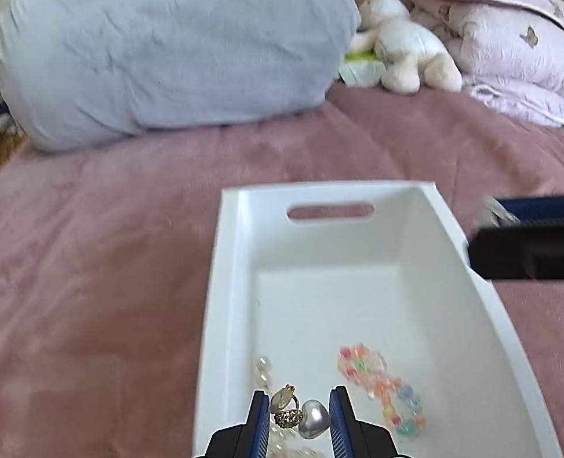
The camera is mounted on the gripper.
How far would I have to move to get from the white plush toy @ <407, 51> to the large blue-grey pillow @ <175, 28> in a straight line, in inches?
About 22.0 in.
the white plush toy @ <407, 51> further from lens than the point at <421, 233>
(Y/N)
Y.
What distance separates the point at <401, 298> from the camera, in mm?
About 318 mm.
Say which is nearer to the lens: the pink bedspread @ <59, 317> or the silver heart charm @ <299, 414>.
The silver heart charm.
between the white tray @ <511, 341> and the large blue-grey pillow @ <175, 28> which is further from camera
The large blue-grey pillow.
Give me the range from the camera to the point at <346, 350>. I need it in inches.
About 11.0 in.
